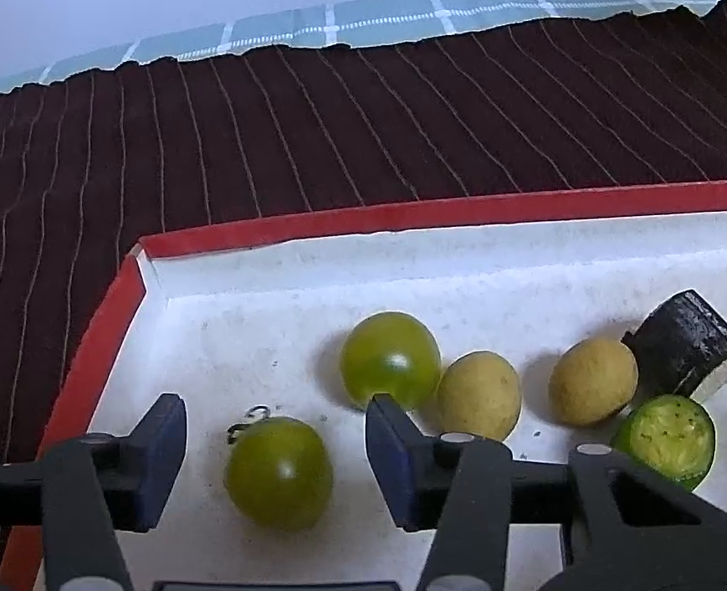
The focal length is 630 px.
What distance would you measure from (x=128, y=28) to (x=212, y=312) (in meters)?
0.677

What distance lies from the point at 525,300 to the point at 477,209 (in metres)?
0.040

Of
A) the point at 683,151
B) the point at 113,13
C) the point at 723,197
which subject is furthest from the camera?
the point at 113,13

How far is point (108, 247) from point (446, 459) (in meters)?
0.243

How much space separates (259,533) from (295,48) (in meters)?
0.344

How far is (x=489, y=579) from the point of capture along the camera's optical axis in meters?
0.066

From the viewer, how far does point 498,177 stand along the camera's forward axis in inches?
11.80

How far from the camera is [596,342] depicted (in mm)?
192

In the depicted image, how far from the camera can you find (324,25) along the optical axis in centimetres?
47.3

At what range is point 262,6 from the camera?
2.417 ft

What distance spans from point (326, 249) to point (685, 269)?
0.494 feet

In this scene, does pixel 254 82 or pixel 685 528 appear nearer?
pixel 685 528

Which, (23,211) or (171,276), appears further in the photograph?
(23,211)

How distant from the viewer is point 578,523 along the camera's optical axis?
0.081 m

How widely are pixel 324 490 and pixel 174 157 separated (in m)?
0.241

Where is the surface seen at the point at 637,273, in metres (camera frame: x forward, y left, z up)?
(0.240, -0.113, 0.008)

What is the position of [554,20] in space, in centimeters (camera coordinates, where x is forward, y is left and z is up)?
(40.4, -14.2, 19.2)

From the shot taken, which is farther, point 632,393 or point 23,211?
point 23,211

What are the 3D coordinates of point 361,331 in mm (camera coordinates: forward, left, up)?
(202, 0, -11)

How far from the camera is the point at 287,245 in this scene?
0.241 meters

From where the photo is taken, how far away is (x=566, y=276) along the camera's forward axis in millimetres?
244

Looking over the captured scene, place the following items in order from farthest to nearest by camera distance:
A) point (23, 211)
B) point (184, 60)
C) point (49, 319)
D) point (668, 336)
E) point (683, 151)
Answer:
1. point (184, 60)
2. point (23, 211)
3. point (683, 151)
4. point (49, 319)
5. point (668, 336)

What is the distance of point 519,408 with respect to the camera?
191 millimetres
